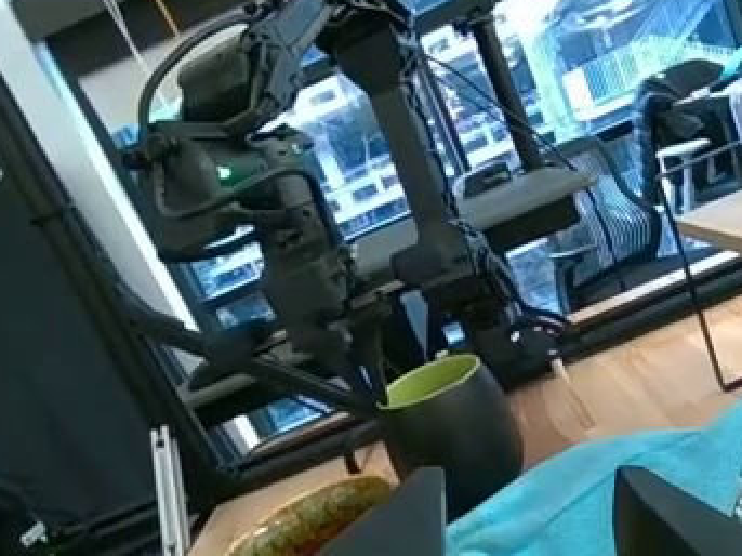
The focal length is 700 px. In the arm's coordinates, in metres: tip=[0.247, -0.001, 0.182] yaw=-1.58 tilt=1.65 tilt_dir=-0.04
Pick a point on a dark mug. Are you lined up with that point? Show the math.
Dark mug: pixel (446, 418)
Spot straight below the gripper: below the image
Error right in the image: about -0.070 m
Error up in the image: about 0.376 m
Image right, in the arm's axes = (cos(yaw), sin(yaw)) = (cos(-1.58), sin(-1.58)) = (-0.009, -1.000)
Image up, in the arm's axes = (-sin(yaw), cos(yaw)) = (1.000, -0.009)
Move = error right * image right + error up * image up = -0.070 * (-0.009, -1.000) + 0.376 * (1.000, -0.009) = (0.377, 0.067) m
Target = tip + move = (0.247, -0.001) + (0.377, 0.067) = (0.624, 0.066) m
Length of the move = sqrt(0.377^2 + 0.067^2) = 0.383 m
Lined up (within 0.02 m)? 0.383 >= 0.02, so no
